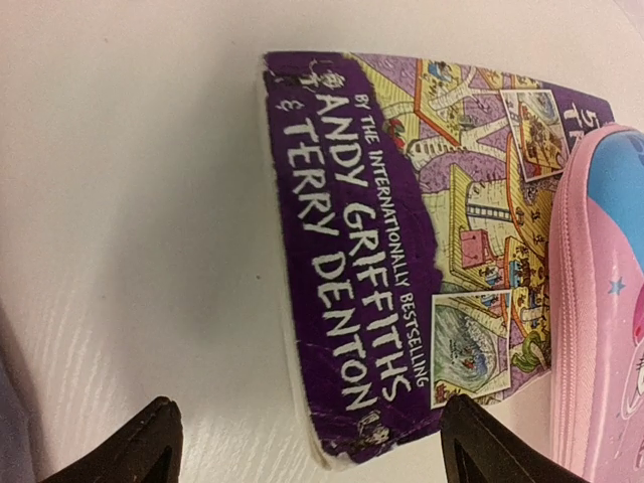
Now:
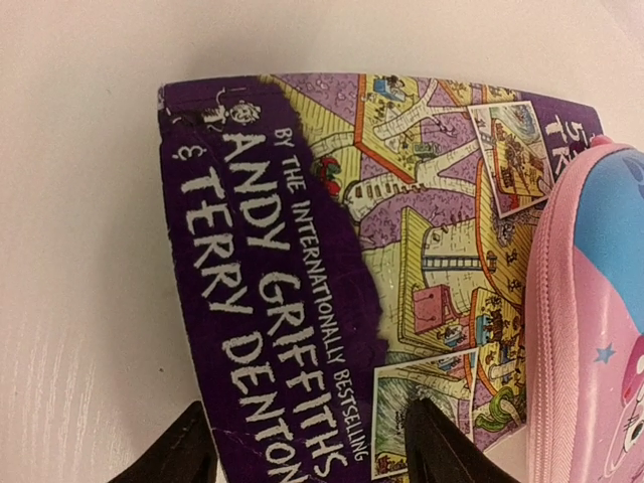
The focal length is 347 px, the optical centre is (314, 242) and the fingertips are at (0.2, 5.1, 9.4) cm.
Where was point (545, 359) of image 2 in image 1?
[568, 292]
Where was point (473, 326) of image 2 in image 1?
[507, 269]
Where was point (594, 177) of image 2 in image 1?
[602, 147]
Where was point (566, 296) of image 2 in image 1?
[582, 236]
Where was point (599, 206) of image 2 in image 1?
[606, 169]
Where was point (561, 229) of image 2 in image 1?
[577, 185]
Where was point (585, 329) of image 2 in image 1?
[599, 264]
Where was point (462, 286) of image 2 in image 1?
[497, 233]
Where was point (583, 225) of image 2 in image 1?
[594, 182]
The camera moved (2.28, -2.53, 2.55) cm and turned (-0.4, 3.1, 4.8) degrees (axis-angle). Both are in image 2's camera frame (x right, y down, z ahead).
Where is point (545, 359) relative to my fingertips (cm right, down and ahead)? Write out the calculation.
In image 1: (568, 292)
Lens distortion: too large to triangulate
Depth by eye ≈ 8.0 cm
Right of the camera ≈ 6.6 cm
Down from the camera ≈ 3.4 cm
From the fingertips = (right, down, depth) - fingertips = (6.6, 3.4, 8.0) - (0.2, 5.1, 9.4) = (6.4, -1.7, -1.4) cm
If I closed now, would that point be between the fingertips? no
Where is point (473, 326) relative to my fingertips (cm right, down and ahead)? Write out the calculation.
In image 1: (507, 269)
Lens distortion: too large to triangulate
Depth by eye ≈ 9.1 cm
Right of the camera ≈ 4.6 cm
Down from the camera ≈ 2.4 cm
From the fingertips = (right, down, depth) - fingertips = (4.6, 2.4, 9.1) - (0.2, 5.1, 9.4) = (4.4, -2.7, -0.3) cm
If I closed now, would that point be between the fingertips? no
